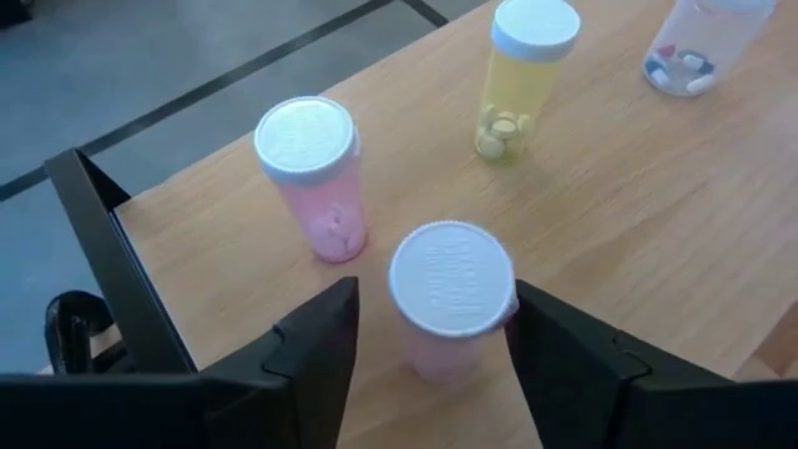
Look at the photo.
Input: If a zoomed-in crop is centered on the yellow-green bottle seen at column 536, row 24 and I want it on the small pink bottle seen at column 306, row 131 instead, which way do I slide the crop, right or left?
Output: Left
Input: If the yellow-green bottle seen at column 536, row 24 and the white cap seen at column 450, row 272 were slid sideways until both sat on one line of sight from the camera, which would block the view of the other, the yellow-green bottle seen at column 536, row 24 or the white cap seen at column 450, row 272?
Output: The white cap
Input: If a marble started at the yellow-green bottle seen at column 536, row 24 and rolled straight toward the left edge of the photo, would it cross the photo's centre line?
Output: Yes
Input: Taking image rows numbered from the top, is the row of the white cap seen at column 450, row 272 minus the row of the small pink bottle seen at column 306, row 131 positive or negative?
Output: Positive
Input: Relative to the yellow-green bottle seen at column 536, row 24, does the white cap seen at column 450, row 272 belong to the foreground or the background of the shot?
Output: The foreground
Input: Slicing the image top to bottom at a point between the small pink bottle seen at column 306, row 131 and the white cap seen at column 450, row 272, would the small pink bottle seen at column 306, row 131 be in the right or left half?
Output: Left
